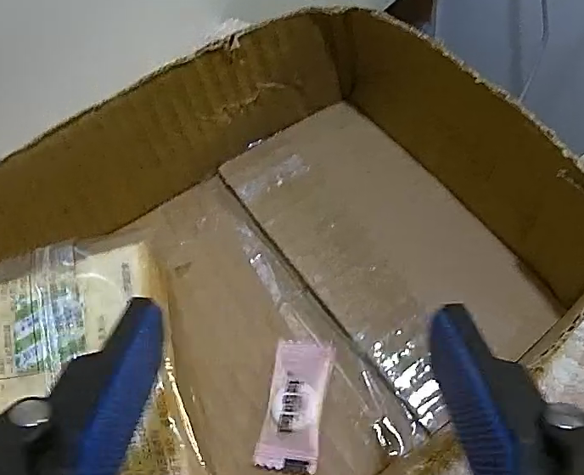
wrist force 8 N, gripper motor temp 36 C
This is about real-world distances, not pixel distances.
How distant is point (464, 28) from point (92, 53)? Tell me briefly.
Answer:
Roughly 0.563 m.
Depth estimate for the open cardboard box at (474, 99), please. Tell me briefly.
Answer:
Approximately 0.186 m.
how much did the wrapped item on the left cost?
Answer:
Can't tell its price from the photo.
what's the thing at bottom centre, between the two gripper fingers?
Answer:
a small pink packet
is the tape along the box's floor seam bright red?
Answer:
no, it's clear
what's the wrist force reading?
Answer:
8 N
